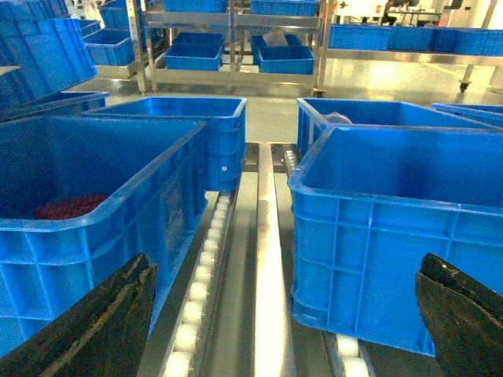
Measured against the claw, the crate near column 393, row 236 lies right.
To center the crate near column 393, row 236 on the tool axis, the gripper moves 10.6 cm right and 9.6 cm down.
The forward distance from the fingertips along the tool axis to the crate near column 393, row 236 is 13.7 cm.
